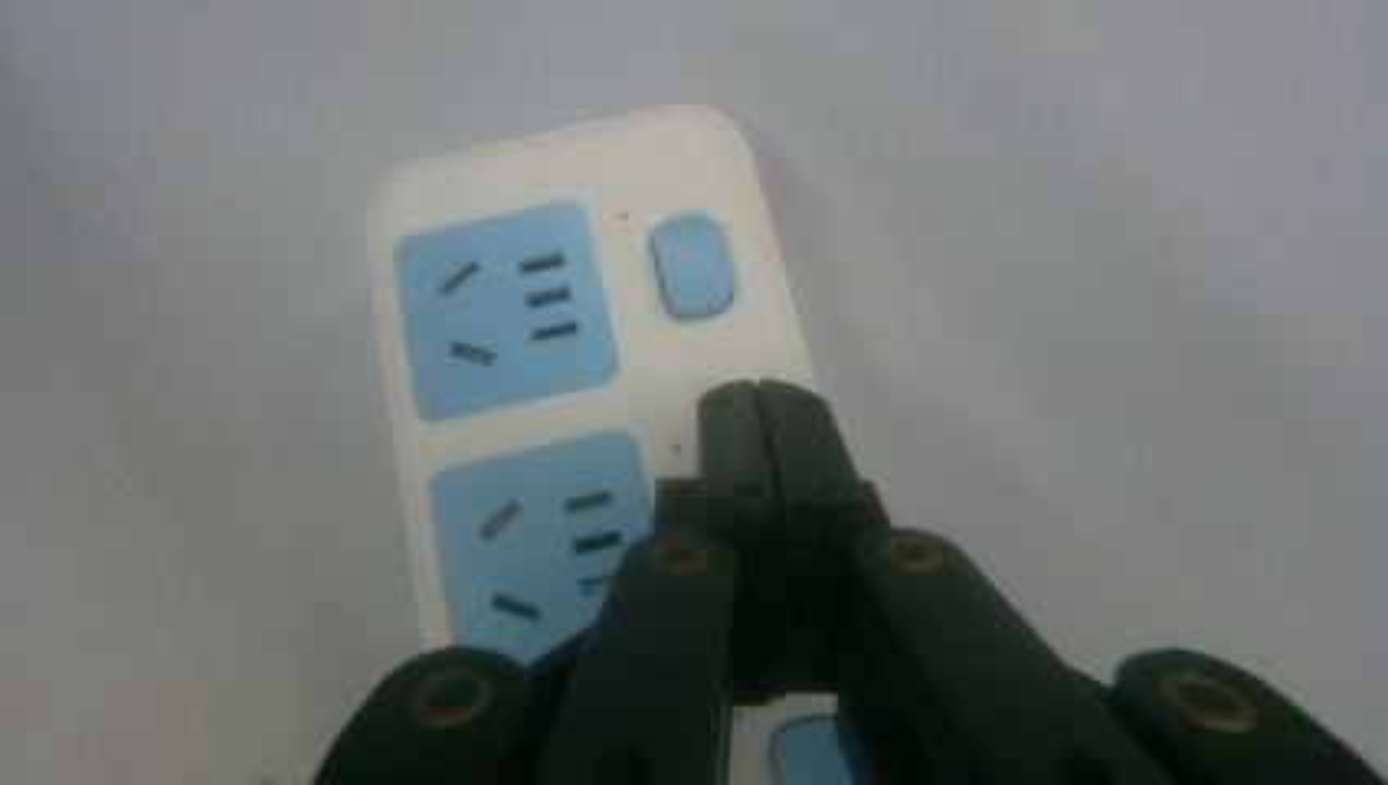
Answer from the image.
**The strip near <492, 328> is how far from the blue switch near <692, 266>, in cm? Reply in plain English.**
A string stretched from the blue switch near <692, 266> to the strip near <492, 328> would measure 3.5 cm.

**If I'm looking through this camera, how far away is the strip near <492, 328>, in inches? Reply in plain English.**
The estimated depth of the strip near <492, 328> from the camera is 4.7 in.

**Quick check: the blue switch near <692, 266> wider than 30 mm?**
No.

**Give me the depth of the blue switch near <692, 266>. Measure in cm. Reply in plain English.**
The camera is separated from the blue switch near <692, 266> by 12.0 cm.

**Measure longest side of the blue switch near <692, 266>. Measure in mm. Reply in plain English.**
Measured end to end, the blue switch near <692, 266> is approximately 17 mm.

